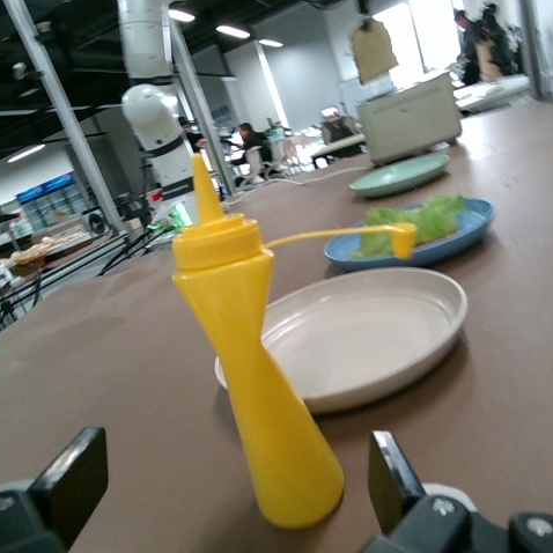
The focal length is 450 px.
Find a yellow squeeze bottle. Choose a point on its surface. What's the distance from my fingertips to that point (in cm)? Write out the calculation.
Where the fingertips would meet: pixel (241, 440), depth ≈ 16.4 cm
Yellow squeeze bottle: pixel (246, 368), depth ≈ 18.6 cm
Ahead = object depth - fingertip depth = 18.6 - 16.4 = 2.2 cm
Right of the fingertips ≈ 0.1 cm
Down from the fingertips ≈ -2.2 cm
Distance = sqrt(ahead^2 + right^2 + down^2) = sqrt(2.2^2 + 0.1^2 + (-2.2)^2) = 3.1 cm
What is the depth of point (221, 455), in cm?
28.4
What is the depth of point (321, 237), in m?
0.72
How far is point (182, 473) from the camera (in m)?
0.28
